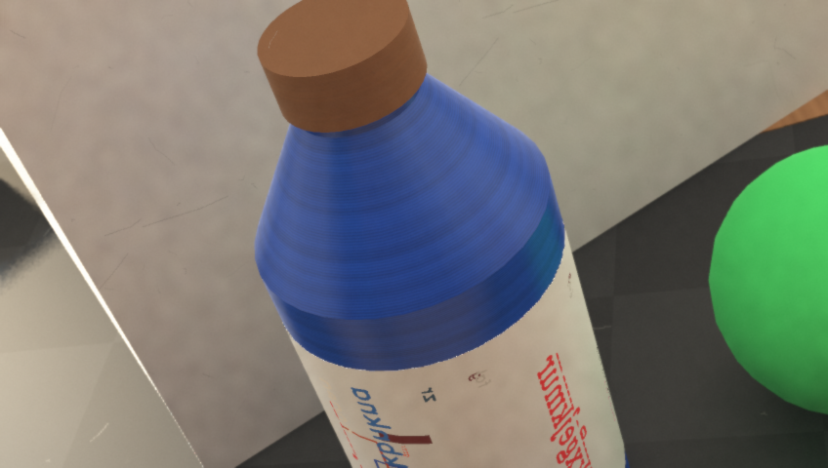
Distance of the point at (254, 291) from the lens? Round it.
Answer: It's about 36 cm away.
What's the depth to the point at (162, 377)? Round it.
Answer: Maybe 36 cm.
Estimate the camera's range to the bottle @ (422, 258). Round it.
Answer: Looks like 26 cm.
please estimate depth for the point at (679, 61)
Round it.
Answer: The camera is 40 cm from the point at (679, 61).
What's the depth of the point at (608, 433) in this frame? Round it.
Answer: The depth is 31 cm.
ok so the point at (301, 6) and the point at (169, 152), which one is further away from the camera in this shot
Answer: I think the point at (169, 152).
